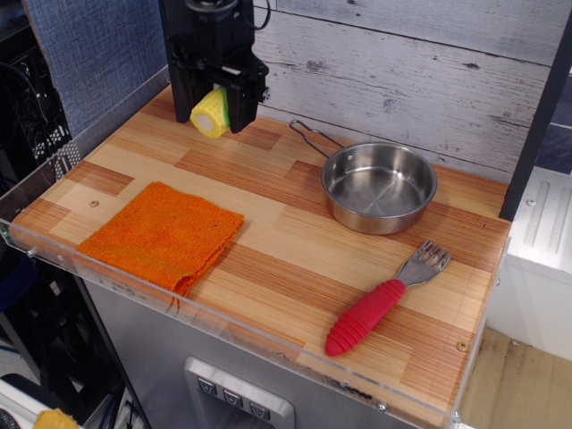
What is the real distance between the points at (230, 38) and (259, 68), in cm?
3.4
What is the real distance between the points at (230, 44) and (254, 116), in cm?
7.0
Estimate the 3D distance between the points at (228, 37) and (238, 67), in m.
0.024
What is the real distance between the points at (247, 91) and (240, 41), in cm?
4.1
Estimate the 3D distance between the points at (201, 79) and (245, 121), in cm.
5.6
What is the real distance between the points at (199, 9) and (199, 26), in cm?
2.4
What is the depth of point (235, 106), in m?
0.452
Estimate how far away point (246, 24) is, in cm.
44.1
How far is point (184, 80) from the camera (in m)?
0.473
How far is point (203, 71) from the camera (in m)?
0.466
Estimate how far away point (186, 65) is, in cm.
46.4
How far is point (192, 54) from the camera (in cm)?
46.4
